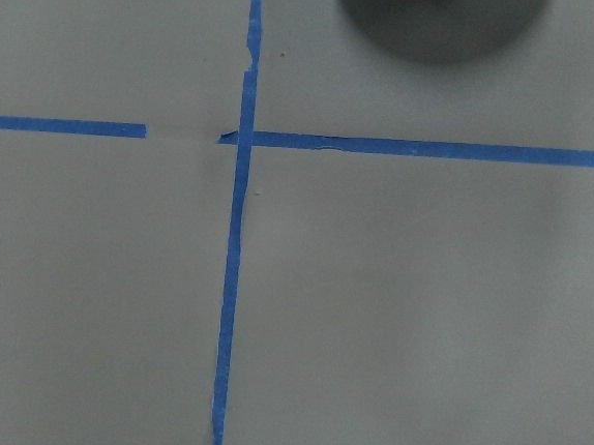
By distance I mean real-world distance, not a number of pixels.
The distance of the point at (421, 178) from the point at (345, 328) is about 110 mm.
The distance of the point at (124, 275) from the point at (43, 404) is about 113 mm.
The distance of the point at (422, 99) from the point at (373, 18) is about 64 mm.
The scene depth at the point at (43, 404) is 350 mm.
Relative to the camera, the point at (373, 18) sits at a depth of 312 mm.
